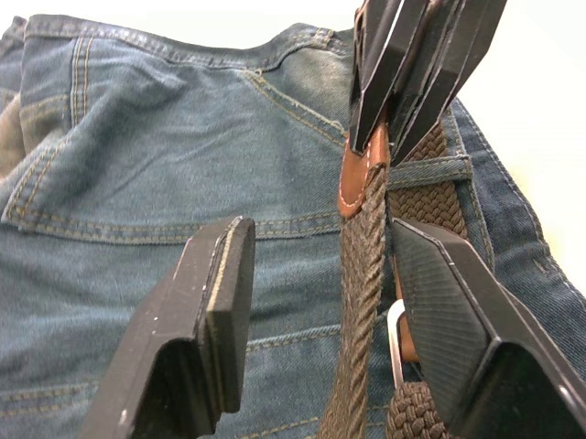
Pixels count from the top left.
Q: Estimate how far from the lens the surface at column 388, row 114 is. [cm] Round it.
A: around 11 cm
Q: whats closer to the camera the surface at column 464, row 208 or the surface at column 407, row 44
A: the surface at column 407, row 44
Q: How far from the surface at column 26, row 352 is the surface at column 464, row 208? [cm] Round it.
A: around 23 cm
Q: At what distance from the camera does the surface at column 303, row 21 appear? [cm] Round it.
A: around 32 cm
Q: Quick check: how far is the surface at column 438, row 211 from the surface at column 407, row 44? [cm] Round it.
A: around 10 cm
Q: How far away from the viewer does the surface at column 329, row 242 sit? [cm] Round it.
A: around 19 cm
